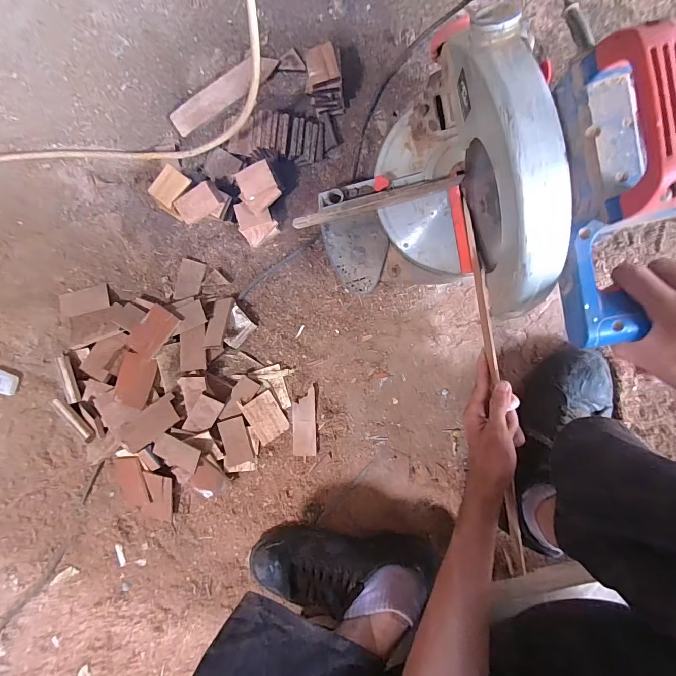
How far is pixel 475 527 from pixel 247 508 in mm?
348

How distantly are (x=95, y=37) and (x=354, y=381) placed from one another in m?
0.600

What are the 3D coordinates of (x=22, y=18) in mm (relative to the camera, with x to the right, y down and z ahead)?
(-429, -435, 486)

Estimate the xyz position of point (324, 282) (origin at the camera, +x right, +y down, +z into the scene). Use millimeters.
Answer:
(-21, -82, 530)

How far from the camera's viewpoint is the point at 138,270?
1.793 ft

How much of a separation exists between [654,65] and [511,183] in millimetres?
99

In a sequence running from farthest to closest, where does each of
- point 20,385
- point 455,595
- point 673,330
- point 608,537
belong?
point 20,385 > point 455,595 > point 608,537 > point 673,330

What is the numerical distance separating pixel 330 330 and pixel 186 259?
0.238m

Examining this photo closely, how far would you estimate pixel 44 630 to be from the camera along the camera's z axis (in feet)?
2.042

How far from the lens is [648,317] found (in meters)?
0.285

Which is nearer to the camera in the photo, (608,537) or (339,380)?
(608,537)

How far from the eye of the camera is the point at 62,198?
0.520 meters

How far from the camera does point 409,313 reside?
0.524m

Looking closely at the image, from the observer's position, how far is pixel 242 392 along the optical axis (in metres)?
0.532

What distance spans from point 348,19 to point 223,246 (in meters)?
0.353

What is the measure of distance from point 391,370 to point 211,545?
16.17 inches

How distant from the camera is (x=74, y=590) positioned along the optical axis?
0.598 metres

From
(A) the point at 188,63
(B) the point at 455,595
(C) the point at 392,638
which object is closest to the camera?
(B) the point at 455,595

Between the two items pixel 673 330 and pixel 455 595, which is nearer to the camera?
pixel 673 330

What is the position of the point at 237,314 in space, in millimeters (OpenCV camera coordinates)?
(-147, -34, 524)

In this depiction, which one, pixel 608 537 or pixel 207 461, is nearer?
pixel 608 537

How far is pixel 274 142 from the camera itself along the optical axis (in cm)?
47.9

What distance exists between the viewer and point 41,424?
58.4 cm
